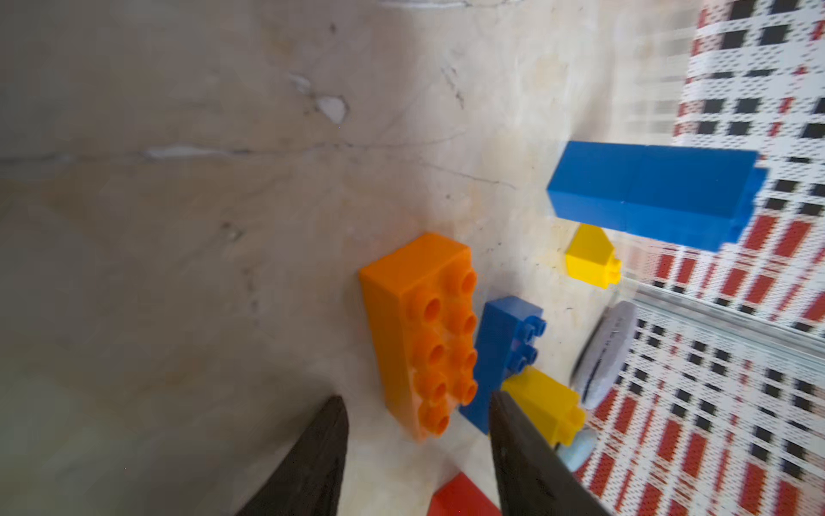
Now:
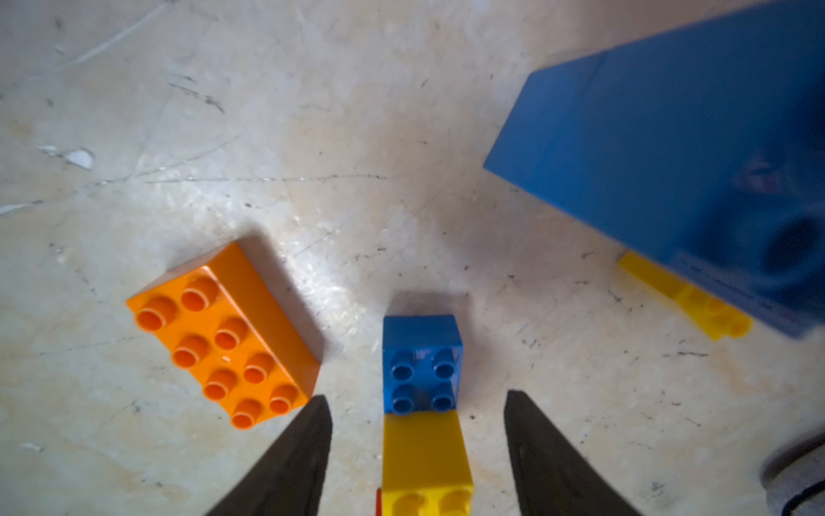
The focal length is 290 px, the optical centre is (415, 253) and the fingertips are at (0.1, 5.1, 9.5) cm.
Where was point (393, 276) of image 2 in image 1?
[499, 265]
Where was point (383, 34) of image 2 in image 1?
[538, 94]
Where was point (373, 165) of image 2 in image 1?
[514, 178]
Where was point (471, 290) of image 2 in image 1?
[523, 274]
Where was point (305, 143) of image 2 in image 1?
[492, 153]
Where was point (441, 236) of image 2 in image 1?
[522, 235]
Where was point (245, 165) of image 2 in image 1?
[458, 160]
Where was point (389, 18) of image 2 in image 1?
[544, 86]
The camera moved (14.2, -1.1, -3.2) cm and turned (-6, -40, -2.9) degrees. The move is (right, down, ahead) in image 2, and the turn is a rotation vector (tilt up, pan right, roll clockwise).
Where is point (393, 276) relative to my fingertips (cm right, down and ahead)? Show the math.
Match in image 1: (499, 265)
Lens distortion: small
Without the rotation = (499, 265) rotated by (6, 40, 2.9) degrees = (847, 246)
Disparity in x = 847 − 393 = 454 px
Pixels from centre = 847 − 415 = 432 px
Depth = (focal length × move right − pixels from centre × move ahead) / disparity = (290 × 14.2 − 432 × (-3.2)) / 454 = (4118 − (-1382.4)) / 454 = 5500.4 / 454 = 12.1 cm
Right of the camera = (x − centre x) × depth / focal length = (393 − 415) × 12.1 / 290 = -0.9 cm
Down from the camera = (y − centre y) × depth / focal length = (276 − 253) × 12.1 / 290 = 1.0 cm
Offset = (right, down, depth) − fingertips = (-0.9, 1.0, 12.1) − (0.1, 5.1, 9.5) = (-1.0, -4.1, 2.6) cm
Between the fingers? no
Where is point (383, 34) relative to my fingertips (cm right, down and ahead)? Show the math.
Match in image 1: (538, 94)
Lens distortion: small
Without the rotation = (538, 94) rotated by (6, 40, 2.9) degrees = (1075, -146)
Disparity in x = 1075 − 383 = 692 px
Pixels from centre = 1075 − 415 = 660 px
Depth = (focal length × move right − pixels from centre × move ahead) / disparity = (290 × 14.2 − 660 × (-3.2)) / 692 = (4118 − (-2112)) / 692 = 6230 / 692 = 9.0 cm
Right of the camera ≈ -1.0 cm
Down from the camera ≈ -6.4 cm
Offset = (right, down, depth) − fingertips = (-1.0, -6.4, 9.0) − (0.1, 5.1, 9.5) = (-1.1, -11.5, -0.5) cm
Between the fingers? no
